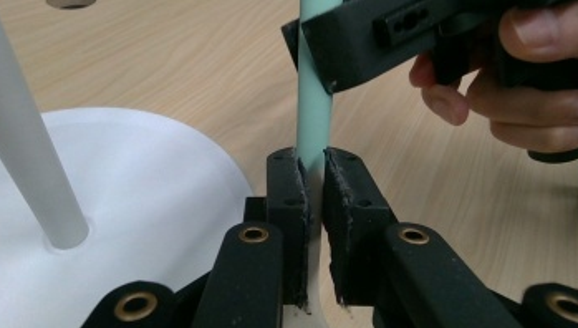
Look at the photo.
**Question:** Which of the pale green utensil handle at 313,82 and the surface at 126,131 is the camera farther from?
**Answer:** the surface at 126,131

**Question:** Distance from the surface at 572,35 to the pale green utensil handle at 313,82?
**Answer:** 108 millimetres

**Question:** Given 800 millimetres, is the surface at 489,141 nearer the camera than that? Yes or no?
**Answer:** yes

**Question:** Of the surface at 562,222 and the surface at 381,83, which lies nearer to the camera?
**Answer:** the surface at 562,222

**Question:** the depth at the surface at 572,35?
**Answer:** 130 millimetres

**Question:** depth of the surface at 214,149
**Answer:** 247 millimetres

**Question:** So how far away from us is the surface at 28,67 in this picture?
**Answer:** 295 millimetres

